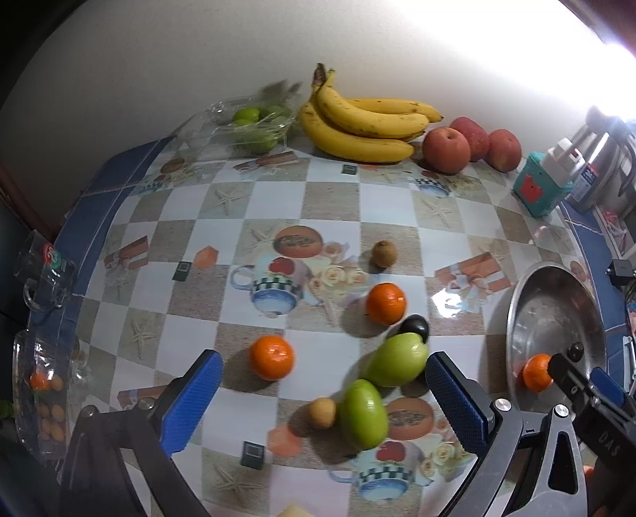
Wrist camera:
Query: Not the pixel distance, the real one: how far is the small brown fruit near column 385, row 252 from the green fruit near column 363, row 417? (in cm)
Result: 14.5
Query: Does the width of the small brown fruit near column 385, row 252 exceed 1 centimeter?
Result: Yes.
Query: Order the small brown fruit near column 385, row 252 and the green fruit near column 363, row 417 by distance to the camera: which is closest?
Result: green fruit
